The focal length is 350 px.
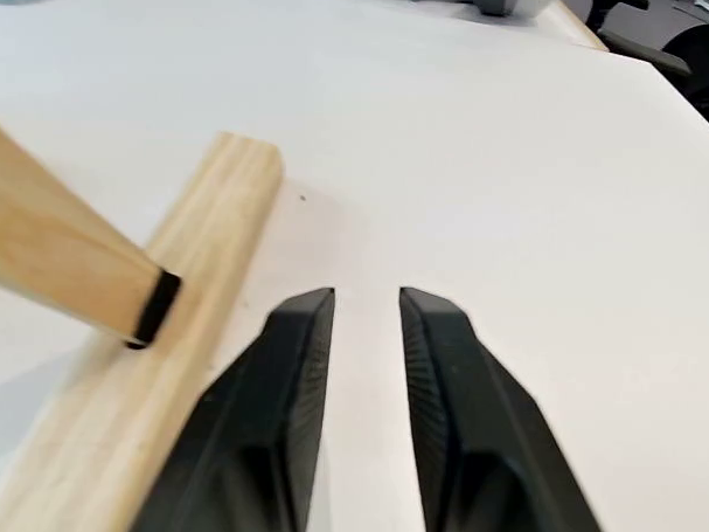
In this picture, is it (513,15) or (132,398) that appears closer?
(132,398)

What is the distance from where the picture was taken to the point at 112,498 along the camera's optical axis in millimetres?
93

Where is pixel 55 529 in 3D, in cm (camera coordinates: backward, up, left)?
(-8.7, -6.9, 7.8)

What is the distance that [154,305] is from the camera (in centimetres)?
12.1

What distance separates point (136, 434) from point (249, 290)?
6.9cm

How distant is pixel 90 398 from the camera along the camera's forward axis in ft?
0.354

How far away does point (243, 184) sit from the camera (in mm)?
173

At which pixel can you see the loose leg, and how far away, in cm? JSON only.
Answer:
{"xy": [153, 375], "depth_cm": 11.4}

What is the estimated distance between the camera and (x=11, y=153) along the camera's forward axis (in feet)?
0.259

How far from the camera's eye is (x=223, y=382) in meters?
0.064

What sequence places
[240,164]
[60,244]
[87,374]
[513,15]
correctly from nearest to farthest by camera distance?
[60,244] → [87,374] → [240,164] → [513,15]

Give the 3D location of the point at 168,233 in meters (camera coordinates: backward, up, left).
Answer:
(-0.150, 0.014, 0.078)

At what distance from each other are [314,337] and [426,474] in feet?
0.114

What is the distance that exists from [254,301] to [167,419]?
0.190 ft

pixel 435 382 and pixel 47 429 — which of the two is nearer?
pixel 435 382

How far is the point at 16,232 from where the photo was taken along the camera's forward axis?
7.9 cm

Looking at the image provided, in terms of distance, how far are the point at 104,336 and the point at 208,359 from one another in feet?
0.112

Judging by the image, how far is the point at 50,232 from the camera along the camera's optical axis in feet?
0.284
